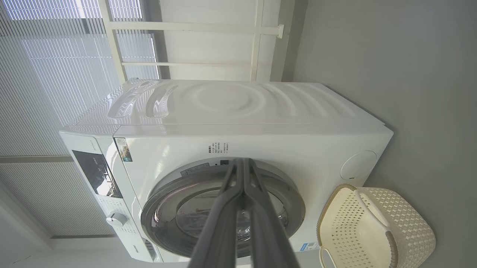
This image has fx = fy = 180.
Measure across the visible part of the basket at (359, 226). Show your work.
True span ≈ 30.4 cm
Opposite edges: (317, 226), (428, 226)
Span in pixels = 428 − 317 = 111 px
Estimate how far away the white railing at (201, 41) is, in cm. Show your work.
True span ≈ 90.7 cm
Opposite edges: (108, 41), (259, 41)
Span in pixels = 259 − 108 = 151 px
Distance from the camera = focal length × true span ÷ span in pixels = 180 × 90.7 ÷ 151 = 108.1 cm
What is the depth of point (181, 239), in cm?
61.2
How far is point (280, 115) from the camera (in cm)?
51.8
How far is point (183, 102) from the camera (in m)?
0.57
